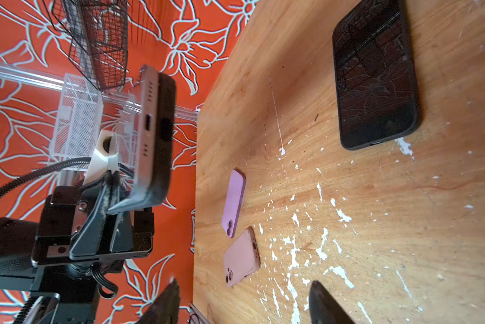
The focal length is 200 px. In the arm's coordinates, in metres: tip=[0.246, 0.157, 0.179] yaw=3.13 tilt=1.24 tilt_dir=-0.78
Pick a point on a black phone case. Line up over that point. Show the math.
Black phone case: at (165, 126)
Where the gripper would land: (422, 264)
Offset right in the picture ≈ -0.016 m
Offset up in the picture ≈ 0.077 m
Picture right, in the arm's axes = (cos(yaw), sin(yaw)) = (cos(3.13), sin(3.13)) = (-1.000, 0.012)
Picture up, in the arm's axes = (-sin(yaw), cos(yaw)) = (-0.012, -1.000)
Move = offset right × picture right + offset up × picture up = -0.016 × (-1.000, 0.012) + 0.077 × (-0.012, -1.000) = (0.015, -0.077) m
Goal = tip + move = (0.246, 0.157) + (0.015, -0.077) = (0.261, 0.080) m
Distance to move = √(0.015² + (-0.077)²) = 0.078 m
Lined up to begin with (within 0.02 m)? 0.078 ≥ 0.02, so no
